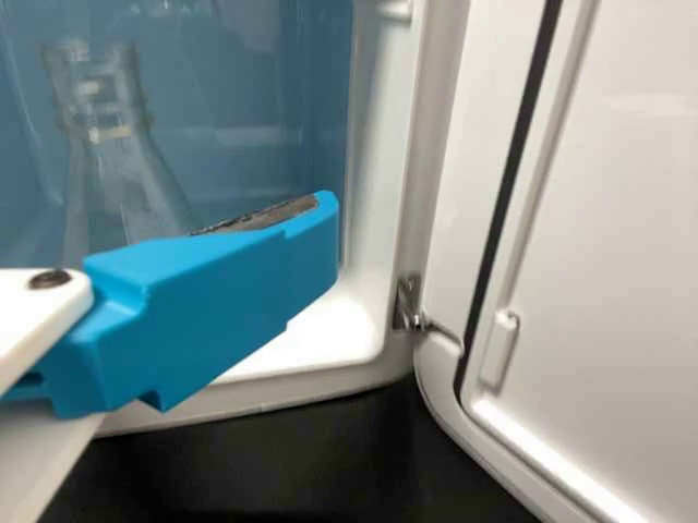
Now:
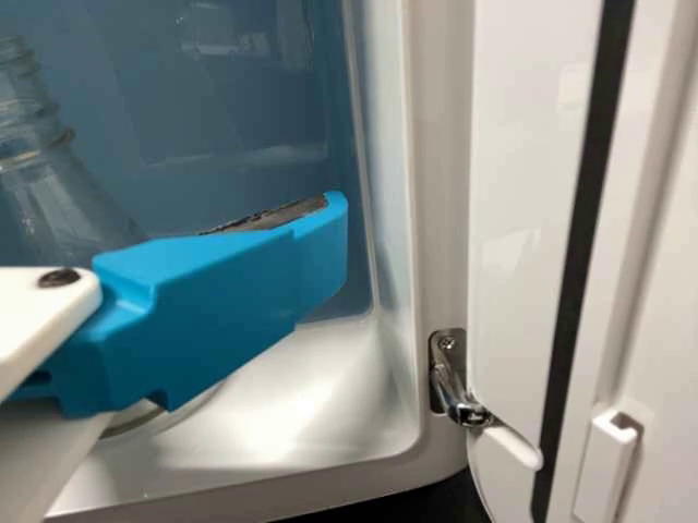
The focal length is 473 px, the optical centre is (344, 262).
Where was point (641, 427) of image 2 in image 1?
[519, 320]
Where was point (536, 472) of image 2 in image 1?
[459, 359]
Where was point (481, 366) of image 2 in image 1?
[432, 294]
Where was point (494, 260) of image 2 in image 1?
[449, 225]
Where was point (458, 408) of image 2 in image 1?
[414, 319]
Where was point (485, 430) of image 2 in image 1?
[429, 334]
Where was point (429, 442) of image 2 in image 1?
[387, 354]
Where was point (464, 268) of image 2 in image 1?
[427, 231]
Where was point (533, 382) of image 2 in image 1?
[464, 299]
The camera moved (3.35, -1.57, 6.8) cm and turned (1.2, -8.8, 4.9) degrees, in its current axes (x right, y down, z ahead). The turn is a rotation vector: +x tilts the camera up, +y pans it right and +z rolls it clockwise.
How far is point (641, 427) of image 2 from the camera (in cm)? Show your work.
Same point in image 1: (519, 320)
Lens distortion: small
Without the rotation = (519, 320) rotated by (-1.2, 8.8, -4.9) degrees = (613, 315)
Parallax in y = 315 - 427 = -112 px
Pixels from centre = 315 - 262 = 53 px
Depth = (focal length * move down - pixels from centre * move ahead) / parallax = (473 * (-1.57) - 53 * 6.8) / (-112) = (-742.61 - 360.4) / (-112) = -1103.01 / (-112) = 9.8 cm
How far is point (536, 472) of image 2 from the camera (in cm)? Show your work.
Same point in image 1: (459, 359)
Lens distortion: small
Without the rotation = (459, 359) rotated by (-1.2, 8.8, -4.9) degrees = (549, 361)
Parallax in y = 361 - 472 = -111 px
Pixels from centre = 361 - 262 = 99 px
Depth = (focal length * move down - pixels from centre * move ahead) / parallax = (473 * (-1.57) - 99 * 6.8) / (-111) = (-742.61 - 673.2) / (-111) = -1415.81 / (-111) = 12.8 cm
